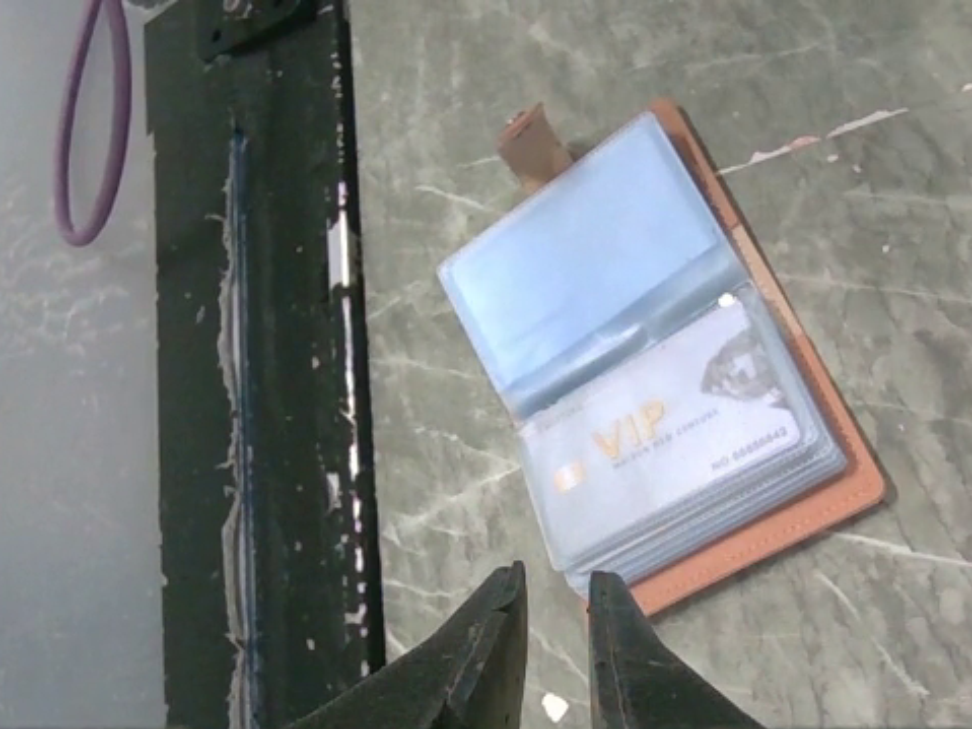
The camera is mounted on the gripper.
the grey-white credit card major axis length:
92 mm.
